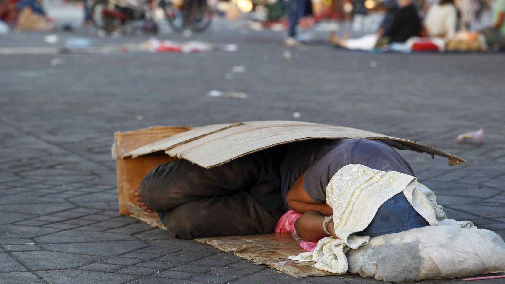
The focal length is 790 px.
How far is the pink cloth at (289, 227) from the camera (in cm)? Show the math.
Opposite edges: (278, 220), (316, 243)
Real span ≈ 19.6 cm
Span in pixels = √((316 - 278)² + (243 - 220)²) = 44 px
Depth = focal length × real span / span in pixels = 790 × 19.6 / 44 = 351.9 cm
